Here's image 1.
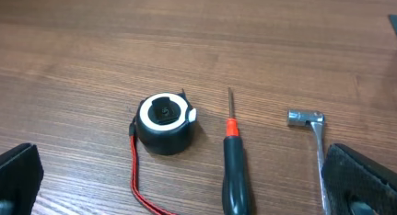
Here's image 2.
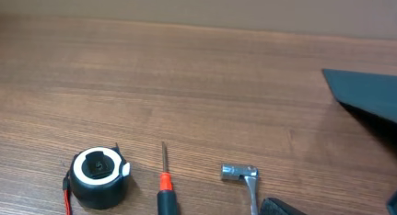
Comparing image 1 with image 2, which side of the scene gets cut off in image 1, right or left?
Right.

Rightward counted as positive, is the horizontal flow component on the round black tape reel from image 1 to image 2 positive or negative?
Negative.

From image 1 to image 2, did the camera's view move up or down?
Up.

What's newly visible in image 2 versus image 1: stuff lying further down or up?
Up.

